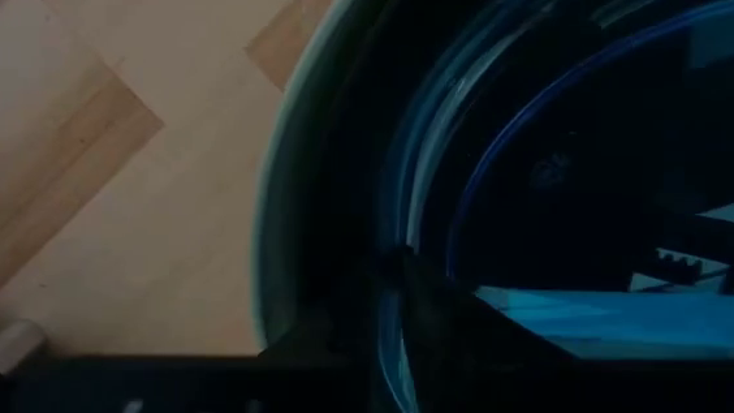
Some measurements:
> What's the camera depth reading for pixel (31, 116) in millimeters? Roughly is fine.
110 millimeters
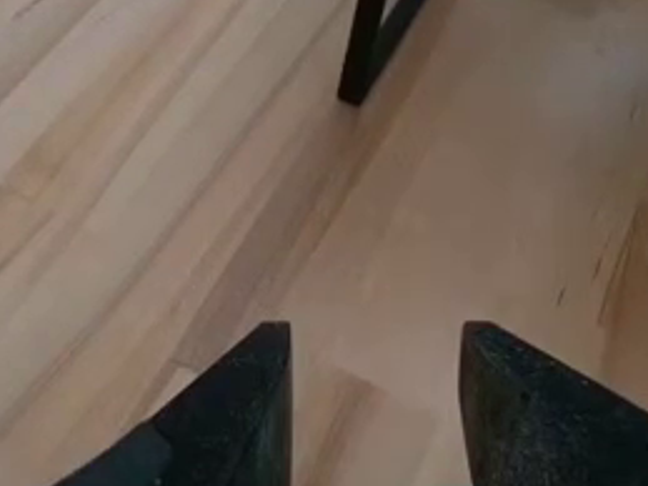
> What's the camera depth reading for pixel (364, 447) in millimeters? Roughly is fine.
275 millimeters
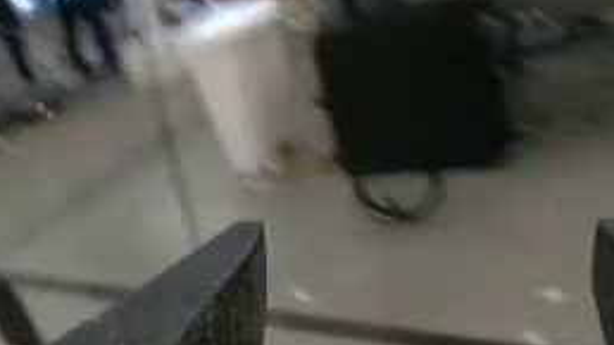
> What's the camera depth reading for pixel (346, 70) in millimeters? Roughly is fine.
2598 millimeters
